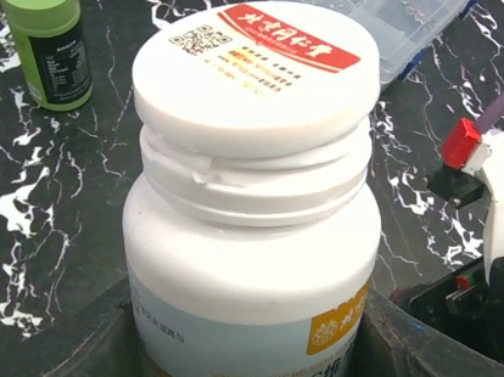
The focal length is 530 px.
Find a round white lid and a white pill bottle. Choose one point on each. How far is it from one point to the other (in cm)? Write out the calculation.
Round white lid: at (257, 82), depth ≈ 7.6 cm
White pill bottle: at (253, 221), depth ≈ 7.9 cm
Offset in the image plane ≈ 2.0 cm
Depth offset = 7.9 − 7.6 = 0.3 cm
Total distance = √(offset in the image plane² + depth offset²) = √(2.0² + 0.3²) = 2.0 cm
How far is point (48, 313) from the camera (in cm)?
35.4
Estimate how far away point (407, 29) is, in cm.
46.7
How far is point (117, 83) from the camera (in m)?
0.45
